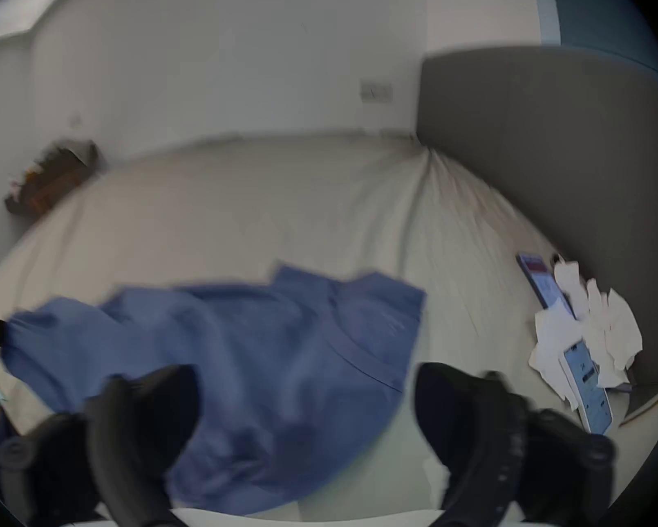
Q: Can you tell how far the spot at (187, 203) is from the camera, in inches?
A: 19 inches
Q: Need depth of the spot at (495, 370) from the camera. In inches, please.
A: 8 inches
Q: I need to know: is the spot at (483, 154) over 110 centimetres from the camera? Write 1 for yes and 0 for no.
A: 0
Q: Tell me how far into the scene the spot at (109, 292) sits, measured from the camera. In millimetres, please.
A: 256 millimetres
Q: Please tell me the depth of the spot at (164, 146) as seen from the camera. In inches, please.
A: 44 inches
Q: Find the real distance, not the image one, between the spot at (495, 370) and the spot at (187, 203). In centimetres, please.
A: 65 centimetres
